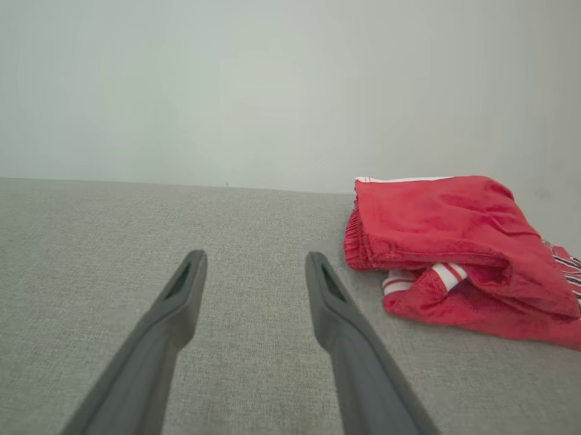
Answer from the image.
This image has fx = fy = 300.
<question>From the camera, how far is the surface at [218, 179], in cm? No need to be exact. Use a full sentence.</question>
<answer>In camera coordinates, the surface at [218, 179] has a depth of 63 cm.</answer>
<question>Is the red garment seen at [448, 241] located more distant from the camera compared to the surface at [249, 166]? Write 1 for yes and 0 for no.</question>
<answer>0</answer>
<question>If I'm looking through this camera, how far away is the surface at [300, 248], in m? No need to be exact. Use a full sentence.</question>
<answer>The surface at [300, 248] lies at roughly 0.30 m from the camera.</answer>
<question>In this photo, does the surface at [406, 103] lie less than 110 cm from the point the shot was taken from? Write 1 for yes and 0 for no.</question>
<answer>1</answer>
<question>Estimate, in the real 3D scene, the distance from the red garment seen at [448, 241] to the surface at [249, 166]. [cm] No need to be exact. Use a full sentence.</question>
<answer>Between the red garment seen at [448, 241] and the surface at [249, 166], the distance is 46 cm.</answer>
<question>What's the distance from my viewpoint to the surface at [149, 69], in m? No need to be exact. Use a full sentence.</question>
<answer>Looking through the camera, the surface at [149, 69] is about 0.54 m away.</answer>
